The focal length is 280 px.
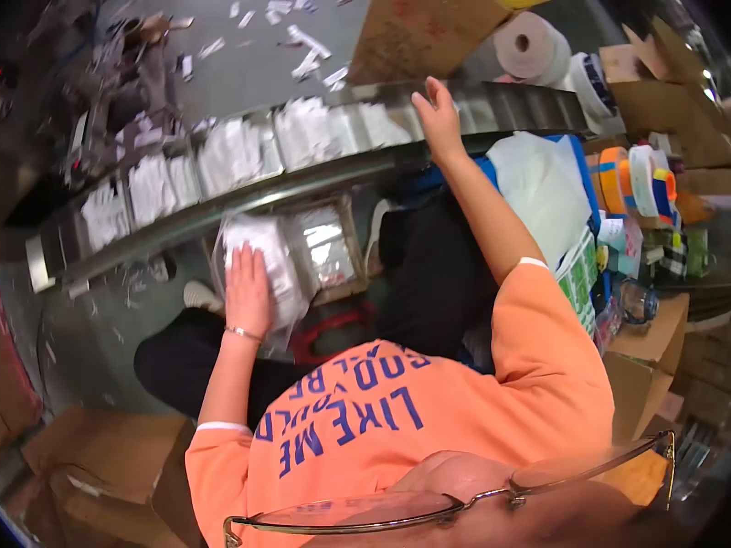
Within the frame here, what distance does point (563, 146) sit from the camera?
1.648 ft

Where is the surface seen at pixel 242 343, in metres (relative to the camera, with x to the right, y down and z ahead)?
(-0.167, 0.096, 0.350)

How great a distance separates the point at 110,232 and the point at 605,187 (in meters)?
1.230

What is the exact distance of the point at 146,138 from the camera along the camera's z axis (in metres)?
0.521

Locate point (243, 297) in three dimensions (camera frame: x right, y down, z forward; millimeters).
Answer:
(-175, 35, 380)

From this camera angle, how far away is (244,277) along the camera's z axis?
1.303 ft

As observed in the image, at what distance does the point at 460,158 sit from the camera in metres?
0.327

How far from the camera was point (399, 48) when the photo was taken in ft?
1.739

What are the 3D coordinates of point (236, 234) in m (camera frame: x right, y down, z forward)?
(-0.217, -0.066, 0.435)

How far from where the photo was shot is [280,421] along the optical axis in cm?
29.8

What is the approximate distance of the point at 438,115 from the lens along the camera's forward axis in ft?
1.041

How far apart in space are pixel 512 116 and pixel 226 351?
2.755 ft

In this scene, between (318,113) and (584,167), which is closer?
(318,113)

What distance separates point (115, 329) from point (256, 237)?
75.3cm

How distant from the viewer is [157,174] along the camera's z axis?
35.8cm

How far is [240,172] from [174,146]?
0.154m

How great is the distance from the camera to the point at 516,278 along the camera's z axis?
0.307 meters

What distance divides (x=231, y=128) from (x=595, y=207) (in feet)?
2.874

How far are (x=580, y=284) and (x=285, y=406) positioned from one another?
67.1cm
